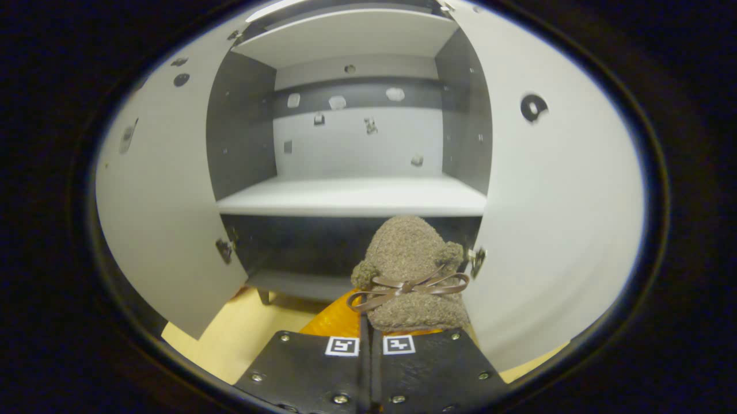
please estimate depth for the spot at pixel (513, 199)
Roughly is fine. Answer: approximately 18 cm
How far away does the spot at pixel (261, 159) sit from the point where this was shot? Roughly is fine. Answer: approximately 43 cm
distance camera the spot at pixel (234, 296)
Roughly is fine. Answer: approximately 40 cm
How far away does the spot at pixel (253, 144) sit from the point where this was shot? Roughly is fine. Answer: approximately 38 cm
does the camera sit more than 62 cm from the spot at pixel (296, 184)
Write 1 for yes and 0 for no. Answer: 0
